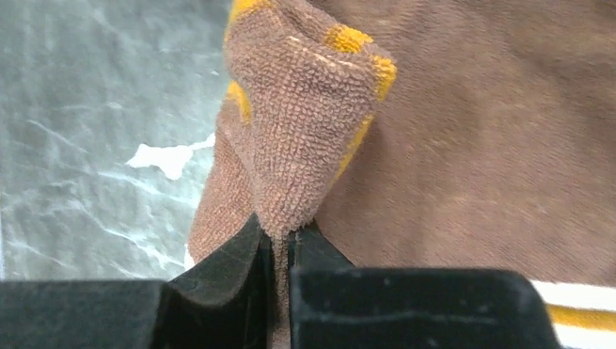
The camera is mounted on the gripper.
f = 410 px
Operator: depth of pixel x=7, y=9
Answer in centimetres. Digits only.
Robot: 24.4
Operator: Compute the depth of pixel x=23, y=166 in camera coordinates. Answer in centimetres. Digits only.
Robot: 23.6
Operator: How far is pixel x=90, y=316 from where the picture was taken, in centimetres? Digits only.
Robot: 3.2
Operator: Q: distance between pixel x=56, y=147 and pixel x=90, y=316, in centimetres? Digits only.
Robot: 23.3
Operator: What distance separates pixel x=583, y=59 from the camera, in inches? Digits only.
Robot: 4.6
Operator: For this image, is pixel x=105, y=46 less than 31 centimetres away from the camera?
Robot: Yes
